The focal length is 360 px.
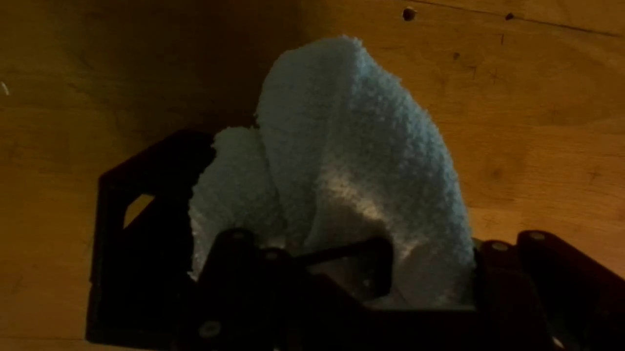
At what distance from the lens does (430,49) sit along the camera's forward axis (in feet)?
0.875

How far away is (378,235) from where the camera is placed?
12.7 centimetres

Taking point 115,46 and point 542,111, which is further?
point 542,111

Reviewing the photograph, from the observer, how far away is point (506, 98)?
0.284 meters

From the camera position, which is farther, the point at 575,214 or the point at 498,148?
the point at 575,214

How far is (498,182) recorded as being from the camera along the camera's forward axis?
30.6cm

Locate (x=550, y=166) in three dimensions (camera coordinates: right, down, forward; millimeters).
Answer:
(202, -10, 306)

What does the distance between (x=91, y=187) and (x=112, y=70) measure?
0.295ft

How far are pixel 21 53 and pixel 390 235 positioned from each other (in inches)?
10.75

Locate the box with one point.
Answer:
[105,244]

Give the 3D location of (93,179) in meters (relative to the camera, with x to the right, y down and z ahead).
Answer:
(-0.166, 0.001, 0.271)

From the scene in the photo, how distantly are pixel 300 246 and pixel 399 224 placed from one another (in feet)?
0.122

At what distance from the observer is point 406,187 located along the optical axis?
11.9 cm

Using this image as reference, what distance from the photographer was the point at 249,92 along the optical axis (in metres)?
0.263

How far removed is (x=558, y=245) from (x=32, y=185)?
0.328m

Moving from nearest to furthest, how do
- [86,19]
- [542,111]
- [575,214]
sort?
[86,19] → [542,111] → [575,214]

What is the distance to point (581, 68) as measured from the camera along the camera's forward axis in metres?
0.283

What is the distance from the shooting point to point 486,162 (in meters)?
0.298

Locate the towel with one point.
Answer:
(371, 132)
